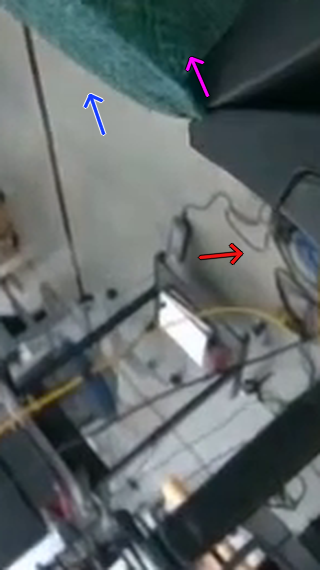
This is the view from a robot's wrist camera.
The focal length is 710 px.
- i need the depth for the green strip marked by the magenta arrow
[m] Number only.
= 0.10
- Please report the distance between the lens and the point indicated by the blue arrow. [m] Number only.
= 3.06
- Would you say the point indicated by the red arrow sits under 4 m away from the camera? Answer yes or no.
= yes
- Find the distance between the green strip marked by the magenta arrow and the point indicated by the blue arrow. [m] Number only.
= 3.09
